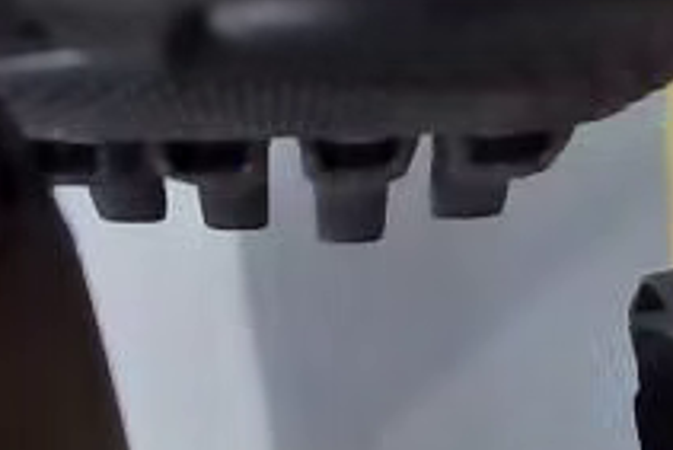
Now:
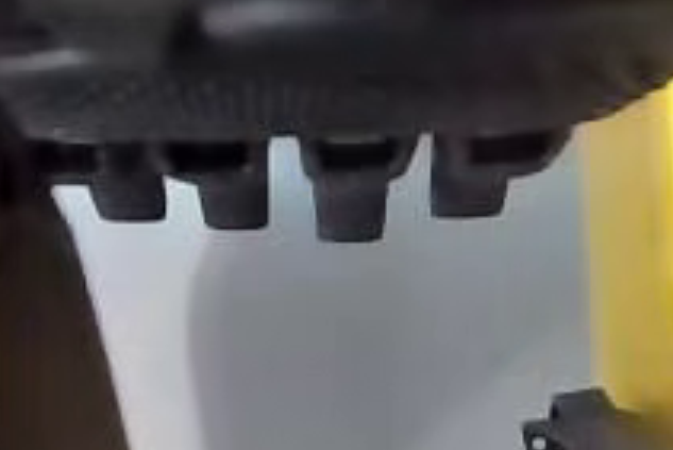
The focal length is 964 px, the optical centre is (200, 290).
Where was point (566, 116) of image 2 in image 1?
on the gripper
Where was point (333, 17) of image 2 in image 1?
on the gripper
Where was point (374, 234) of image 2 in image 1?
on the gripper
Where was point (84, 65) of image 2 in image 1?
on the gripper
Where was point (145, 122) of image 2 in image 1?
on the gripper
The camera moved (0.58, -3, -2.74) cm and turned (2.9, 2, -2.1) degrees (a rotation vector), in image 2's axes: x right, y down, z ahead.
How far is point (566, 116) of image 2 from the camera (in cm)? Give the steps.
In image 1: it moves with the camera, so can't triangulate
Depth ≈ 6.6 cm
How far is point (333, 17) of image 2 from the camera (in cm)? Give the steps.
In image 1: it moves with the camera, so can't triangulate
Depth ≈ 5.1 cm
